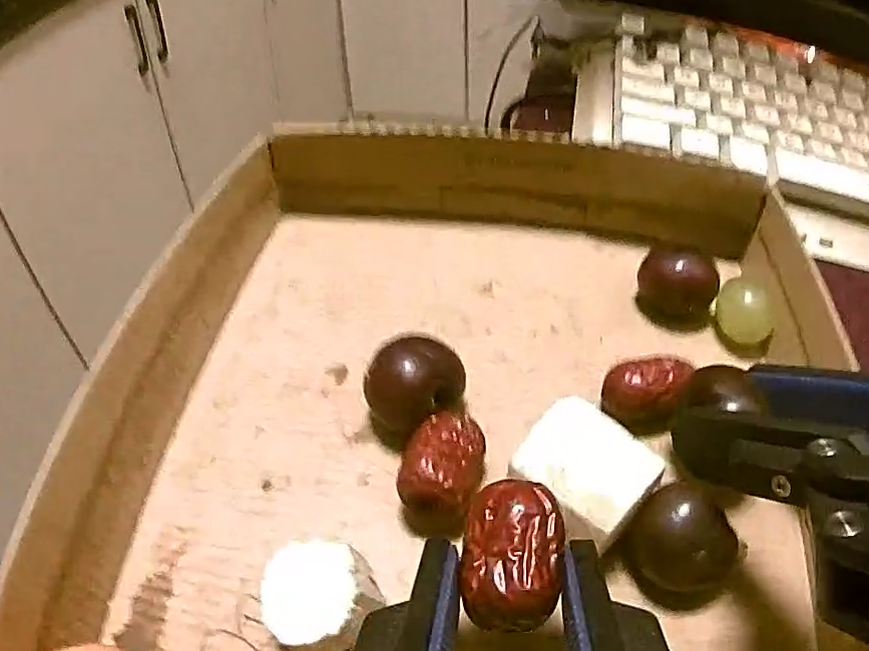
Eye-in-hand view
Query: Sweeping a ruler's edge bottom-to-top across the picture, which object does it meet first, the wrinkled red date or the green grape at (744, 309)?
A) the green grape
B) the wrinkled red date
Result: B)
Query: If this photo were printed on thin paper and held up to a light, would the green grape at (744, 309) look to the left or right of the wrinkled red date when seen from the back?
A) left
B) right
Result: A)
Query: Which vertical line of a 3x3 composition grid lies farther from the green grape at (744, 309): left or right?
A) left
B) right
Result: A)
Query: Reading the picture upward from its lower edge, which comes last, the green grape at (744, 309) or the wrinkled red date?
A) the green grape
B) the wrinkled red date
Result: A)
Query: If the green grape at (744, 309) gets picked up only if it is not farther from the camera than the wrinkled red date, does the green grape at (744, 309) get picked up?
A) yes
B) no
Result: B)
